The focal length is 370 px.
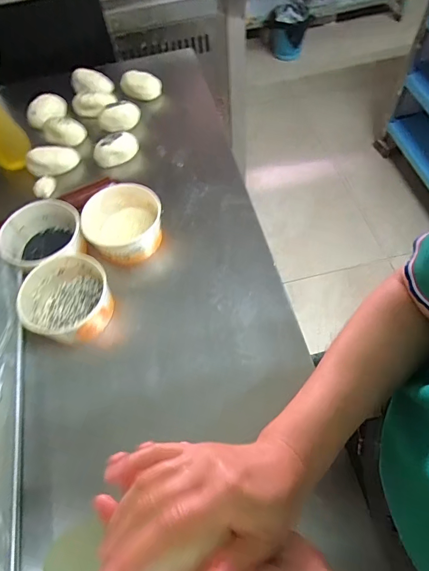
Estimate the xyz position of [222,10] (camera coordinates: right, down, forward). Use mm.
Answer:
(22, -782, 1060)

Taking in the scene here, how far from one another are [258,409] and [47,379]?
1.007 ft

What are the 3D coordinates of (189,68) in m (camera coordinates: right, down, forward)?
(-0.074, -0.632, 1.088)

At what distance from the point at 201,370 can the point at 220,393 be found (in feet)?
0.14

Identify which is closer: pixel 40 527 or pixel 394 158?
pixel 40 527

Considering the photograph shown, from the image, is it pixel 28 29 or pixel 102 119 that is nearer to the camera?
pixel 102 119

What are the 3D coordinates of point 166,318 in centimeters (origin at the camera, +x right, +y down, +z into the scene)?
(-7.7, 5.4, 59.9)

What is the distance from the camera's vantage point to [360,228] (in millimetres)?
1681

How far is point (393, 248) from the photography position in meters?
1.60

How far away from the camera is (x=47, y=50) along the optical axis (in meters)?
1.13

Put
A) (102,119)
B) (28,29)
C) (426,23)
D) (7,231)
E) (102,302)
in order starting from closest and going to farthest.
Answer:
(102,302) < (7,231) < (102,119) < (28,29) < (426,23)

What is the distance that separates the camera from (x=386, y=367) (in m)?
0.32

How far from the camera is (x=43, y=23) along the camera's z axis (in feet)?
3.49

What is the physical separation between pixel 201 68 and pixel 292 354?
93.5 centimetres

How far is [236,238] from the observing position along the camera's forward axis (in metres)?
0.66

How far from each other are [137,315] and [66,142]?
1.507 feet

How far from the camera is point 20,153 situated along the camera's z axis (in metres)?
0.81

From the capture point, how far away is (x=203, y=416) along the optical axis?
1.762 ft

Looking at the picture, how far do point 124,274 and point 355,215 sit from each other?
135.4 cm

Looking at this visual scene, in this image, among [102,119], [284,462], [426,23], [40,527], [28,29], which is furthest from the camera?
[426,23]

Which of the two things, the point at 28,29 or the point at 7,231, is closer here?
the point at 7,231

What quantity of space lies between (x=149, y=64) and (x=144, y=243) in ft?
2.34

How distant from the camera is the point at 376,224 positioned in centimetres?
169.7
